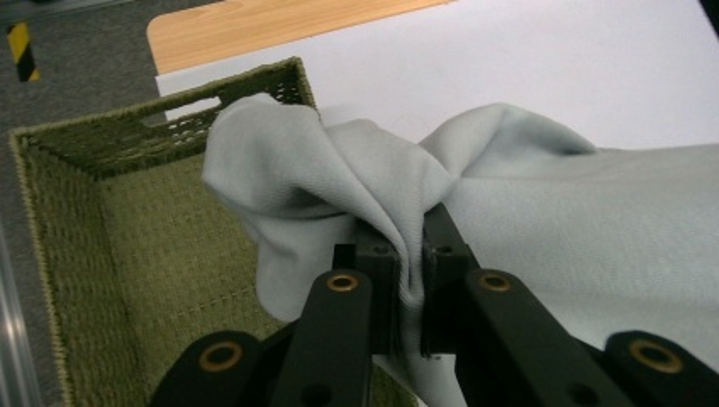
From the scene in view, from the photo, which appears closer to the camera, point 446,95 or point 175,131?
point 175,131

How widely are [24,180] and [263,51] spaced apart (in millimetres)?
291

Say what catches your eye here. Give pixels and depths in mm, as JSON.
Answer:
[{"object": "cloth", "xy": [339, 185], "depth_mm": 89}, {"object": "basket", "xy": [102, 211], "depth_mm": 414}]

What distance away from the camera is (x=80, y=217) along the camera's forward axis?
1.205 feet

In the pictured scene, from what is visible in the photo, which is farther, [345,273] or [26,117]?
[26,117]

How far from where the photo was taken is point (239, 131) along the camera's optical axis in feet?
0.34

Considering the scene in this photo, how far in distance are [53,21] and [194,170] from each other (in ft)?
3.84

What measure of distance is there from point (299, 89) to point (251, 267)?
203 millimetres

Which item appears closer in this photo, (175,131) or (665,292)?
(665,292)

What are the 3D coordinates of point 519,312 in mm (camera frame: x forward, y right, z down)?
(62, 27, 18)

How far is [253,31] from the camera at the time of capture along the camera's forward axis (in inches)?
19.23

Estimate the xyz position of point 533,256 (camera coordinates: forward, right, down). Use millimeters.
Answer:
(123, 58, 18)

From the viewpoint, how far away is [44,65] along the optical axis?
3.655ft

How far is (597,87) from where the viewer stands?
20.51 inches

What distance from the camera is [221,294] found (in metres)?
0.41

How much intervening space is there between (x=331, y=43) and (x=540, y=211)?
0.43 metres

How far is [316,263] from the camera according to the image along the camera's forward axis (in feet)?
0.38

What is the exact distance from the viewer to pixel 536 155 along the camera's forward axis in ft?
0.53
